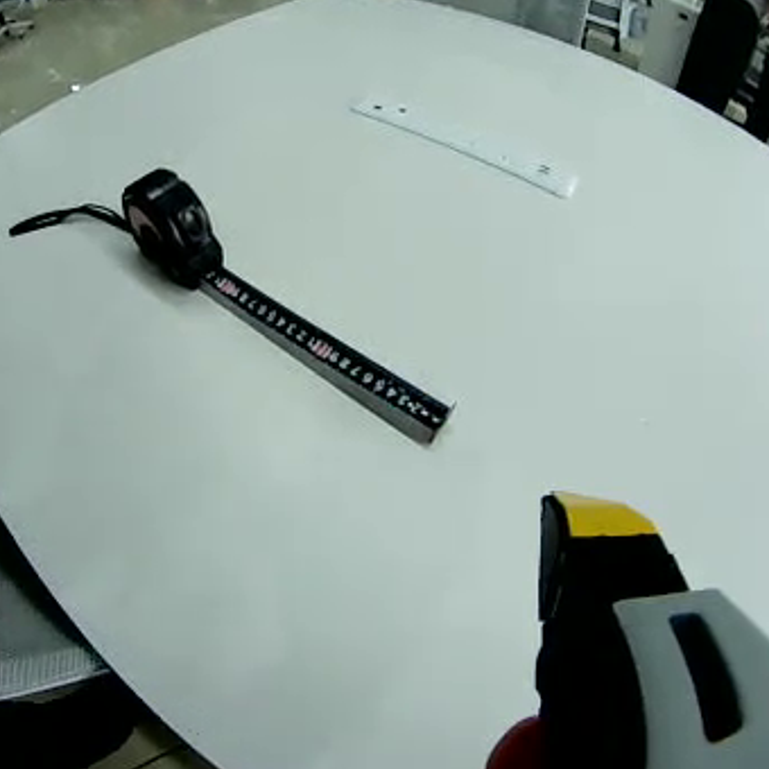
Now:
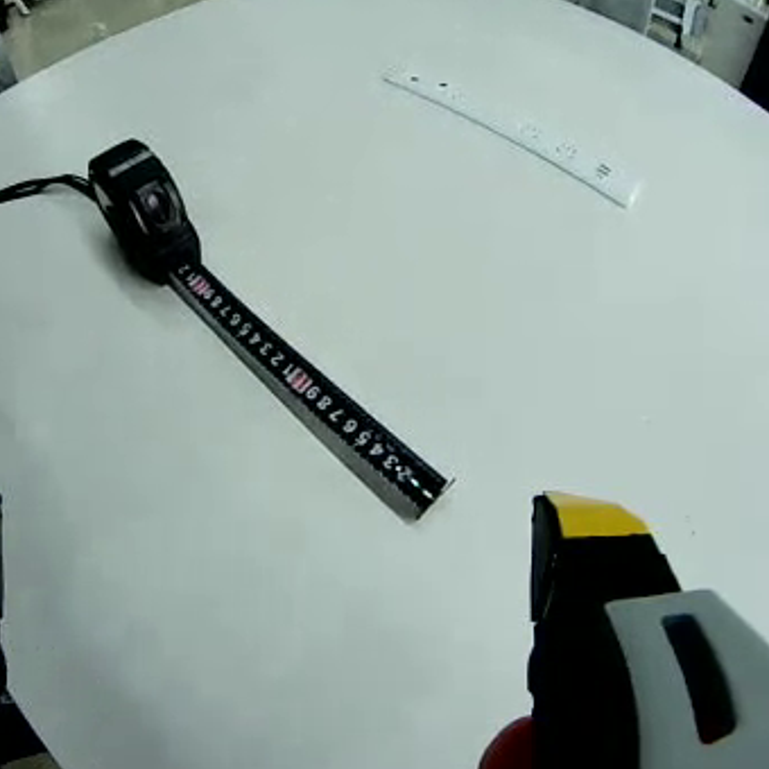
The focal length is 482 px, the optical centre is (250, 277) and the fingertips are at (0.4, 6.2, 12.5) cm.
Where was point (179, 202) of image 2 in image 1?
[206, 218]
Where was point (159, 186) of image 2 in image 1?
[192, 205]
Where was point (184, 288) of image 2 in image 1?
[214, 290]
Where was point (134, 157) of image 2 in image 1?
[166, 183]
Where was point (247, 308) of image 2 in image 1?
[274, 301]
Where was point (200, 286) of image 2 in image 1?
[227, 287]
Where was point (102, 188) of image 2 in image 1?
[141, 210]
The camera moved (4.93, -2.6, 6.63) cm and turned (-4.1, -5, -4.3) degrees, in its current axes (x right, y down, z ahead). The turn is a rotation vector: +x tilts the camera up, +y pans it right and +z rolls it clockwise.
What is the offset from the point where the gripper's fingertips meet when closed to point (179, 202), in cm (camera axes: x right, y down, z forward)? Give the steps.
In image 1: (206, 218)
Lens distortion: small
Without the rotation = (206, 218) rotated by (4.1, 5, 4.3) degrees = (254, 181)
Disparity in x = 254 - 179 = 75 px
Pixels from centre = 254 - 250 = 4 px
Depth = (focal length * move right - pixels from centre * move ahead) / disparity = (482 * 4.93 - 4 * 6.63) / 75 = (2376.26 - 26.52) / 75 = 2349.74 / 75 = 31.3 cm
Right of the camera = (x - centre x) * depth / focal length = (179 - 250) * 31.3 / 482 = -4.6 cm
Down from the camera = (y - centre y) * depth / focal length = (202 - 277) * 31.3 / 482 = -4.9 cm
Offset = (right, down, depth) - fingertips = (-4.6, -4.9, 31.3) - (0.4, 6.2, 12.5) = (-5.0, -11.1, 18.8) cm
Between the fingers? no
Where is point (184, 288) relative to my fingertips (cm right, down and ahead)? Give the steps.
In image 1: (214, 290)
Lens distortion: small
Without the rotation = (214, 290) rotated by (4.1, 5, 4.3) degrees = (257, 254)
Disparity in x = 257 - 184 = 73 px
Pixels from centre = 257 - 250 = 7 px
Depth = (focal length * move right - pixels from centre * move ahead) / disparity = (482 * 4.93 - 7 * 6.63) / 73 = (2376.26 - 46.41) / 73 = 2329.85 / 73 = 31.9 cm
Right of the camera = (x - centre x) * depth / focal length = (184 - 250) * 31.9 / 482 = -4.4 cm
Down from the camera = (y - centre y) * depth / focal length = (288 - 277) * 31.9 / 482 = 0.7 cm
Offset = (right, down, depth) - fingertips = (-4.4, 0.7, 31.9) - (0.4, 6.2, 12.5) = (-4.8, -5.5, 19.4) cm
Between the fingers? no
